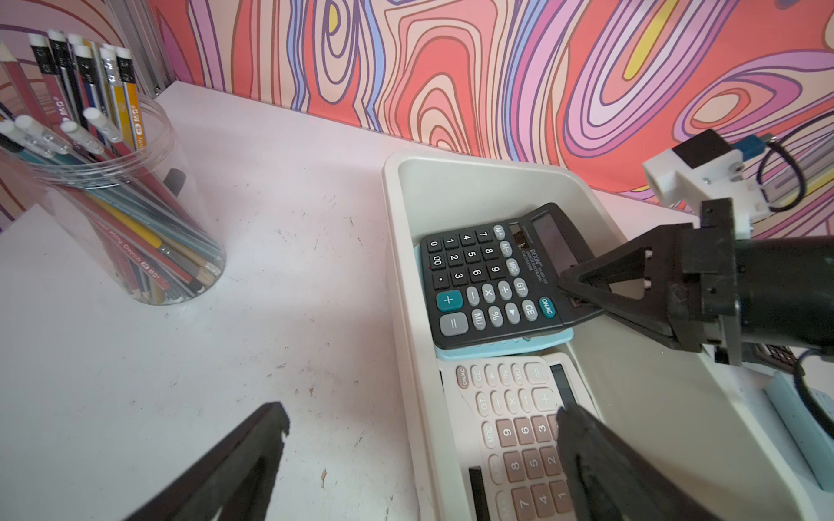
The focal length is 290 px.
In the left-right direction, the pencils at column 117, row 81 is displaced from the claw by 19.5 centimeters left.
The approach-axis offset between the TCP and the blue calculator at column 505, row 350 is 12.7 centimeters.
To reach the black calculator at column 492, row 275, the hand has to go right.
The lateral correction needed for the storage box at column 450, row 179 is to the right.
Along the tool axis, the storage box at column 450, row 179 sits beyond the tool tip by 21.1 centimeters.
With the gripper as reference, the blue calculator at column 505, row 350 sits to the right.
